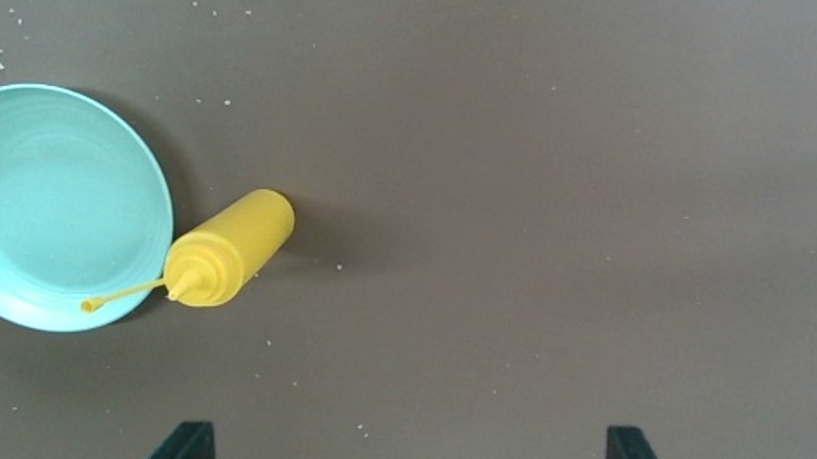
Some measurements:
How far to go forward till I'm level with the yellow squeeze bottle?
A. 230 mm B. 453 mm

A

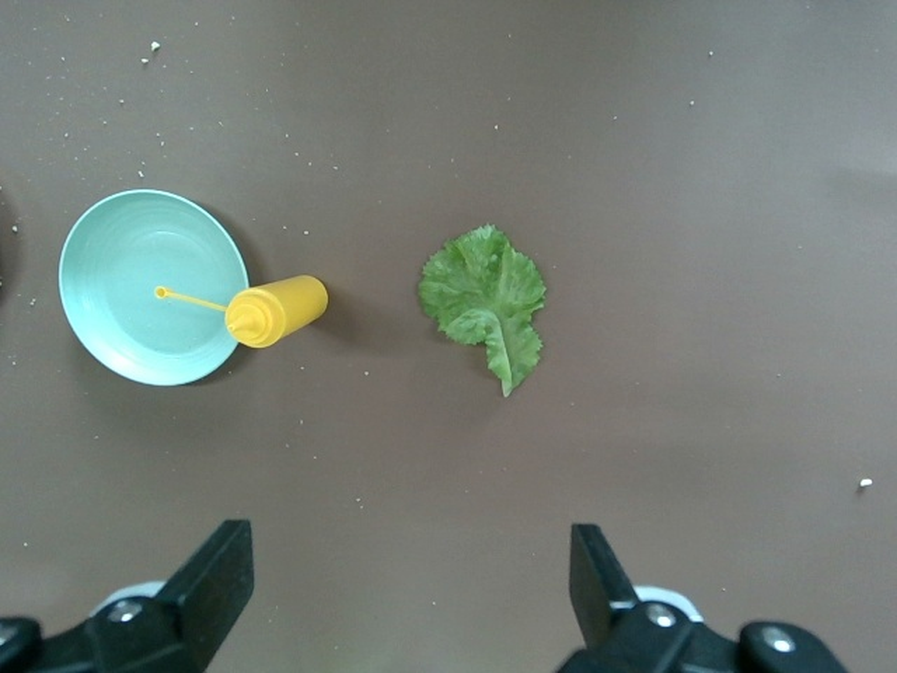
How far to go forward till I'm level with the lettuce leaf?
A. 390 mm B. 810 mm

A

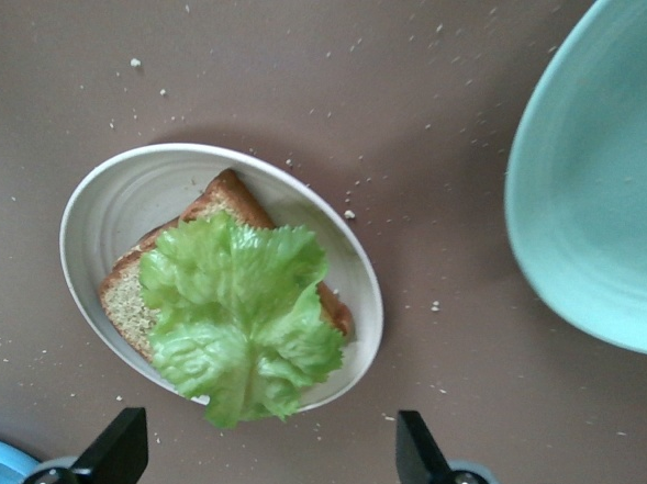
How far to go forward till I'm level with the blue plate at (579, 187)?
A. 35 mm B. 67 mm

A

